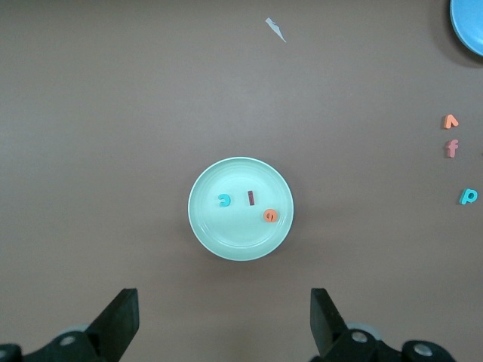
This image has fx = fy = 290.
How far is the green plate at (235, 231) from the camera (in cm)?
54.1
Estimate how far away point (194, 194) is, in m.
0.548
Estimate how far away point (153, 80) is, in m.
0.547
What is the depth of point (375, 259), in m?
0.575
